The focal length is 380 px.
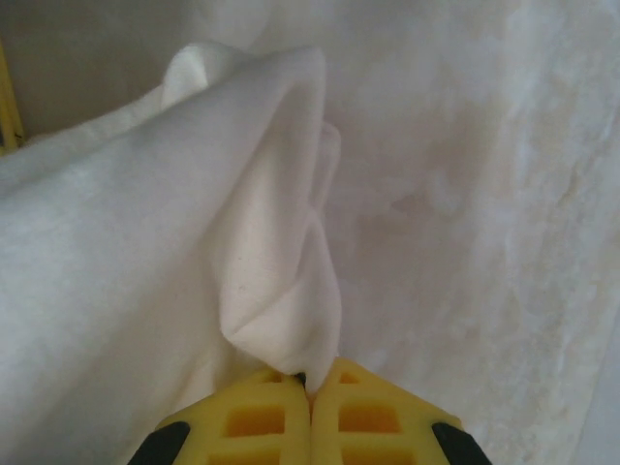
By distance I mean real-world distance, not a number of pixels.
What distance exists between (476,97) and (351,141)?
0.068 meters

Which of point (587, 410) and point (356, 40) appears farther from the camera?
point (587, 410)

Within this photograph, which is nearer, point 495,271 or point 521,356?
point 495,271

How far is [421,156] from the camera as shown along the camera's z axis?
163mm

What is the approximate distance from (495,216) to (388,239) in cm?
7.0

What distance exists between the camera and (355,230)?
6.18 inches

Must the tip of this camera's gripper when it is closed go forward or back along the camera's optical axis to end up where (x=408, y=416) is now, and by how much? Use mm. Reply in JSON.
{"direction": "back", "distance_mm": 28}

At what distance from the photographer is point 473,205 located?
187 millimetres

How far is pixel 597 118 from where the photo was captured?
217 millimetres

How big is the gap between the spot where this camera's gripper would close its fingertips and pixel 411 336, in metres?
0.113

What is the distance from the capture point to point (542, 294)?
0.244 m

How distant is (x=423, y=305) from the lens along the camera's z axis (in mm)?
191

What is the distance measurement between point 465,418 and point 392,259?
0.143 metres

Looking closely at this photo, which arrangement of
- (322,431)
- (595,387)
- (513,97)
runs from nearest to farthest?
1. (322,431)
2. (513,97)
3. (595,387)

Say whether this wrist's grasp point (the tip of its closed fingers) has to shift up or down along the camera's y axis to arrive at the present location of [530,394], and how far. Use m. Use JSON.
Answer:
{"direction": "down", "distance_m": 0.080}

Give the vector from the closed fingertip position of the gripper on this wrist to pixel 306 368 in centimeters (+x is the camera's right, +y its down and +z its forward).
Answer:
(-0.1, -0.7, -1.0)

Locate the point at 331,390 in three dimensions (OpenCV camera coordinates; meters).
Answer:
(0.004, 0.030, 0.074)

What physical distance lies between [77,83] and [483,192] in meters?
0.173

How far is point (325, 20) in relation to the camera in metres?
0.126

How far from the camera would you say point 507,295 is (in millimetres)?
225

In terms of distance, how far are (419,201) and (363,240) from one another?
1.29 inches

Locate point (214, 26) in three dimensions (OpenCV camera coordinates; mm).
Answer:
(-28, -62, 111)

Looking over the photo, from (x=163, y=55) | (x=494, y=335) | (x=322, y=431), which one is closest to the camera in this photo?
(x=322, y=431)

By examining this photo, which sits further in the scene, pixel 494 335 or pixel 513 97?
pixel 494 335

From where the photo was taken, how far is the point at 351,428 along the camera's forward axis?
0.235 feet

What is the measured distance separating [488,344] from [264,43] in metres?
0.208

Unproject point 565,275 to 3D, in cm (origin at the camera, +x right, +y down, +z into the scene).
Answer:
(17.0, 2.6, 25.1)
